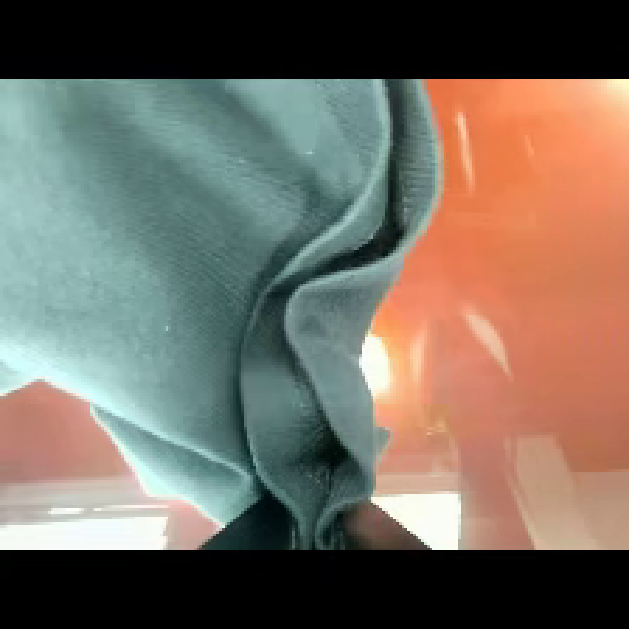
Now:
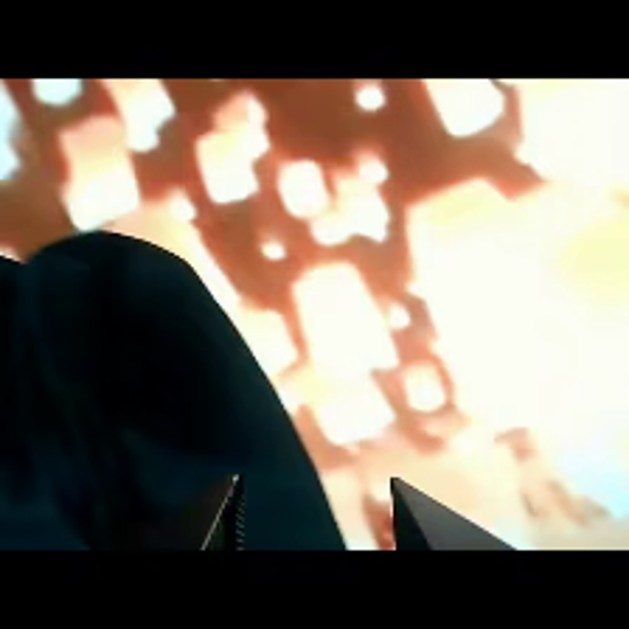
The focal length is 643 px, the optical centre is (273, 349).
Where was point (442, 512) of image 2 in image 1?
on the gripper
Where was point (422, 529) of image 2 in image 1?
on the gripper
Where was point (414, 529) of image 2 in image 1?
on the gripper
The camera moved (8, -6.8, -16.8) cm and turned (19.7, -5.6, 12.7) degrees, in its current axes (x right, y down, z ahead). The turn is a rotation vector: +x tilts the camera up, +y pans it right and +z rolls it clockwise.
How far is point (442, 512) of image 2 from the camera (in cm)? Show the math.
Match in image 1: it moves with the camera, so can't triangulate
Depth ≈ 16.1 cm
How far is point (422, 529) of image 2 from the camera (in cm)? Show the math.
Match in image 1: it moves with the camera, so can't triangulate
Depth ≈ 15.6 cm
